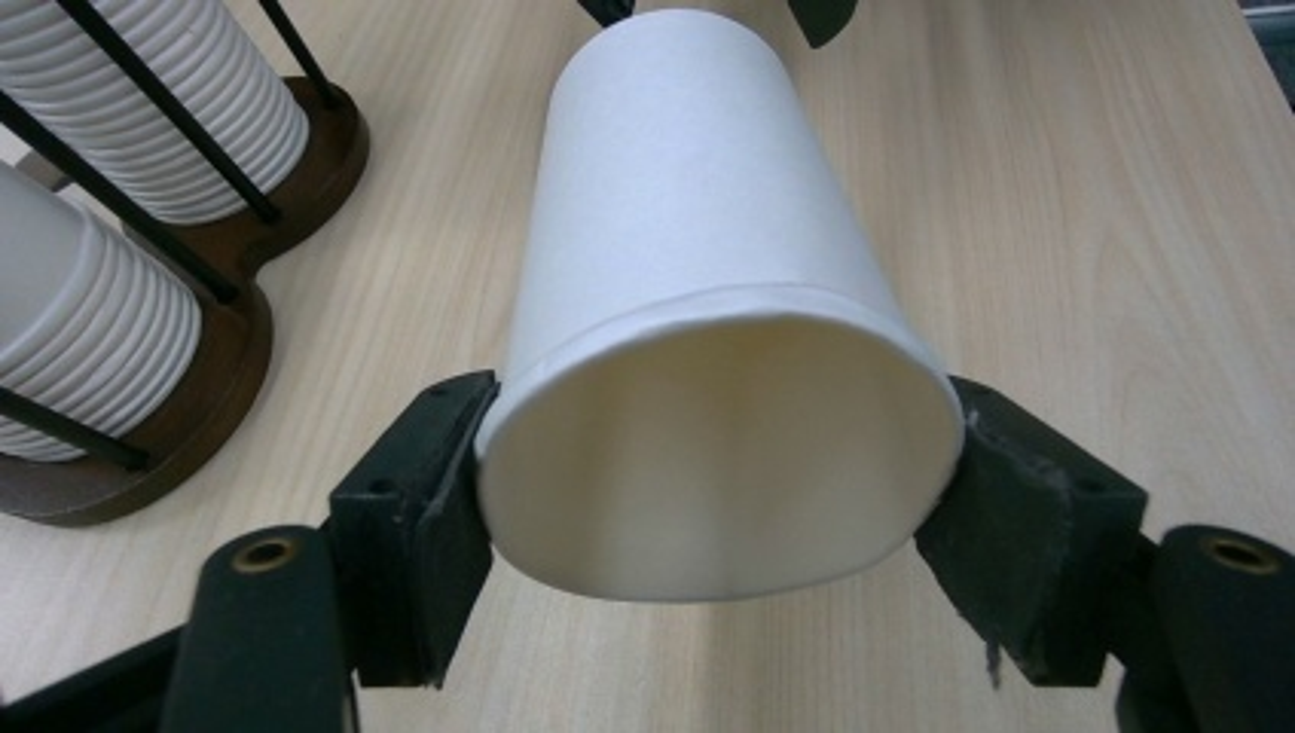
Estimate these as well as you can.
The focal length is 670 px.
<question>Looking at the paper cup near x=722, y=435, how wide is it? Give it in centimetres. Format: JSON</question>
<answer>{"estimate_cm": 5.1}</answer>
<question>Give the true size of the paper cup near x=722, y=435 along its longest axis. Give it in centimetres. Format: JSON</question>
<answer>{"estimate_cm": 7.6}</answer>
